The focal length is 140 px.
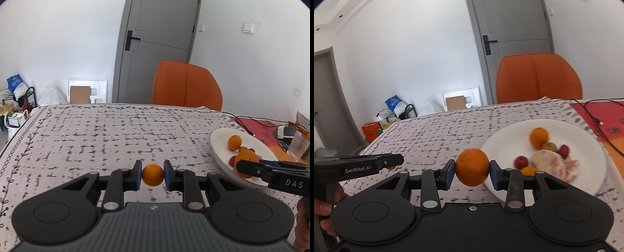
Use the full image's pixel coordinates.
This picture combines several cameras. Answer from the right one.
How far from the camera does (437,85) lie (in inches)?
68.13

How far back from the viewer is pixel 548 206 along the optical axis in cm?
5.1

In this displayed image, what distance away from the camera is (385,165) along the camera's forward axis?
0.162 metres

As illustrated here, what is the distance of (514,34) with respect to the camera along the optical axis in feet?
4.276

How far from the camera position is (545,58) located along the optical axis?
0.652 meters

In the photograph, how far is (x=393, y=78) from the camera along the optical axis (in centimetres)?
173.7

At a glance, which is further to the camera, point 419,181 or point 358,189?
point 358,189

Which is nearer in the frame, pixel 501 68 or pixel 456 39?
pixel 501 68

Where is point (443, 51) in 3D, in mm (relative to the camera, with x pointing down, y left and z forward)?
(-896, 351, 1512)

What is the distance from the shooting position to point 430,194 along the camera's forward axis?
64 mm

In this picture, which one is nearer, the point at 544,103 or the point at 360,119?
the point at 544,103

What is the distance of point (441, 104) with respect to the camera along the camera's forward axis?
1839mm

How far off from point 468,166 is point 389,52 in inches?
83.63

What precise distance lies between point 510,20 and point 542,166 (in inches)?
64.77

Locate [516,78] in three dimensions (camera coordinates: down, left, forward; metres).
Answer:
(-0.241, -0.211, 0.659)

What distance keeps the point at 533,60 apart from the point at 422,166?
2.407 feet

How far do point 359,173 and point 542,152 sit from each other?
0.818 feet
